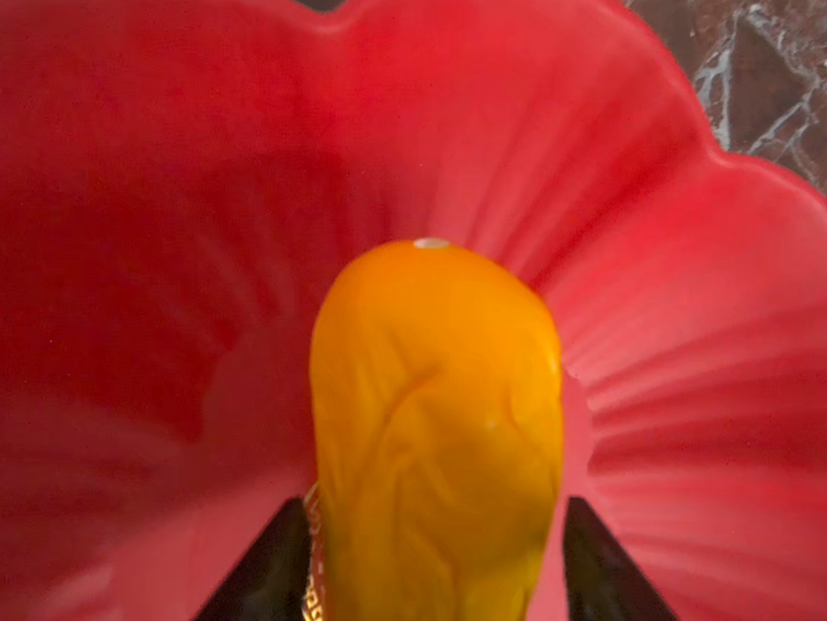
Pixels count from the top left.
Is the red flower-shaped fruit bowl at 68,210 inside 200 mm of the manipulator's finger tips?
Yes

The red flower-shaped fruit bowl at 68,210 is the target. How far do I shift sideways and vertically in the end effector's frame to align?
Left 62 mm, up 56 mm

